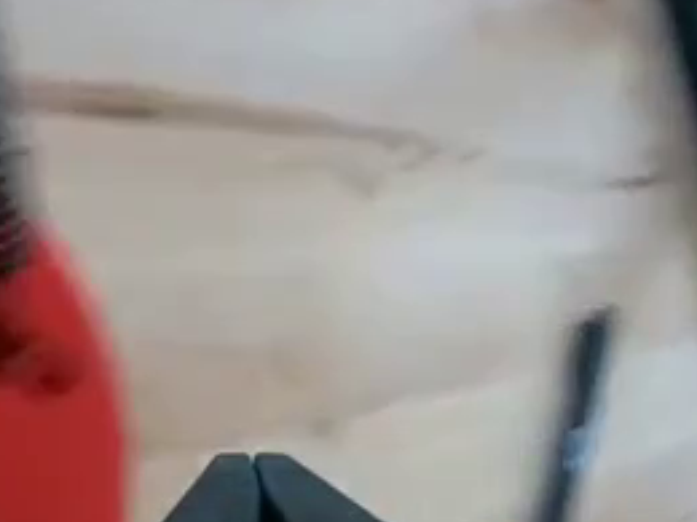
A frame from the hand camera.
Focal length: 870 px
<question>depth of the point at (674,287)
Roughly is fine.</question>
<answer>About 18 inches</answer>
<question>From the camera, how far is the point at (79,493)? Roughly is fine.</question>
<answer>About 7 inches</answer>
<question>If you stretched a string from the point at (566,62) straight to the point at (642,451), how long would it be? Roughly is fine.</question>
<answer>About 7 inches</answer>
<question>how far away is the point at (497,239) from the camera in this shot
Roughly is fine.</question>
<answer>About 14 inches</answer>
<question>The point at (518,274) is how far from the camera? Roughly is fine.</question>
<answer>About 14 inches</answer>
